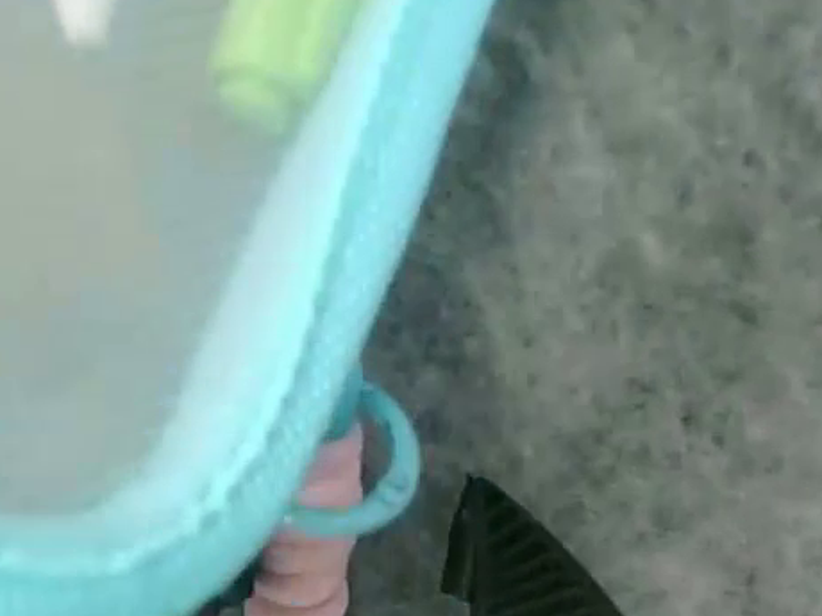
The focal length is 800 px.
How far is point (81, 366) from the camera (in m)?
0.122
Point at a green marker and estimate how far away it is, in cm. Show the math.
Position in the image: (295, 0)
Edge pixels: (230, 4), (340, 45)
Size in the image = √((340 - 230)² + (45 - 4)²) = 117 px
Physical size ≈ 1.7 cm
Distance = focal length · physical size / size in the image = 800 · 1.7 / 117 = 11.6 cm
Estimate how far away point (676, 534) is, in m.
0.134
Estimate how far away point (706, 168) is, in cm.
12.8
